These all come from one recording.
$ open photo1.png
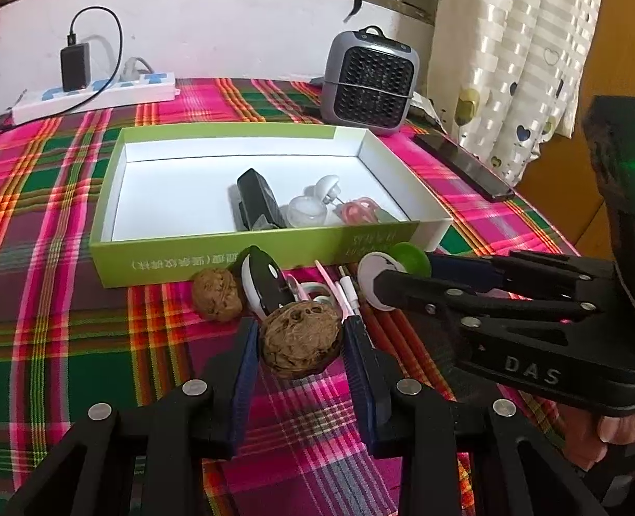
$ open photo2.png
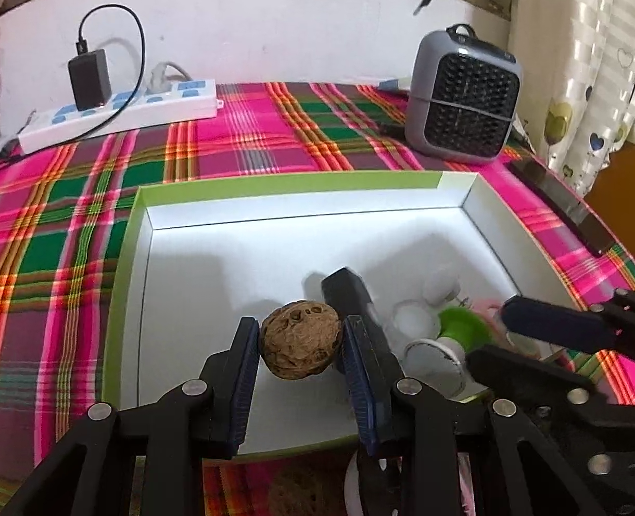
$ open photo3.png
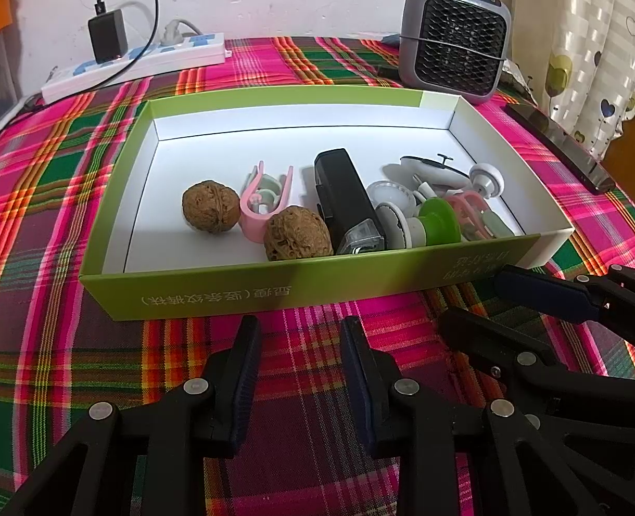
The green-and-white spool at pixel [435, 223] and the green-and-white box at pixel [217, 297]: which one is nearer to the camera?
green-and-white box
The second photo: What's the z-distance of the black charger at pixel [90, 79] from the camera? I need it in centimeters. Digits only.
24.6
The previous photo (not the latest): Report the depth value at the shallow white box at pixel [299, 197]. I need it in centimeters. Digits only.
20.1
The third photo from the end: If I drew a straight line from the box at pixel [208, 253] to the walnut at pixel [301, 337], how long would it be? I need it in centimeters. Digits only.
8.3
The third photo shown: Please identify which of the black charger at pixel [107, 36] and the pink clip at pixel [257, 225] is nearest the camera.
pink clip
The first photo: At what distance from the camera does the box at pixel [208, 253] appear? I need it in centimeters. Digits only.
16.4
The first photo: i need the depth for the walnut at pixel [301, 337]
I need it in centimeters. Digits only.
10.7
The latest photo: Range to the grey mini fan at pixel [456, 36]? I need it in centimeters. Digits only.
24.3
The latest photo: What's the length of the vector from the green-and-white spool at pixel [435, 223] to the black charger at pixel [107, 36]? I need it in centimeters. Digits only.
41.5
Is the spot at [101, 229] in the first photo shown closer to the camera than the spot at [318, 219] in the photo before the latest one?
yes
